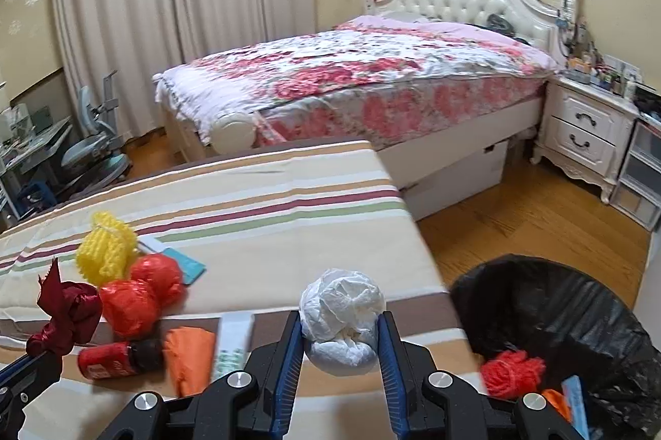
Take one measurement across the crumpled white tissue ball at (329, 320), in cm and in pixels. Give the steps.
Physical span ~ 2.8 cm
Edge pixels: (300, 316), (375, 328)
Apparent span = sqrt((375 - 300)**2 + (328 - 316)**2) = 76 px
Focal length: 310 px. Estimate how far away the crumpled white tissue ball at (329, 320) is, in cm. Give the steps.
Distance from the camera = focal length * physical span / apparent span = 310 * 2.8 / 76 = 11.4 cm
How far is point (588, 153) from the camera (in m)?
1.204
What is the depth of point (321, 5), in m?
2.560
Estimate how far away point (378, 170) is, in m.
0.324
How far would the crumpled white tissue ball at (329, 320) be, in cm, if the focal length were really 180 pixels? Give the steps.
Distance from the camera = focal length * physical span / apparent span = 180 * 2.8 / 76 = 6.6 cm
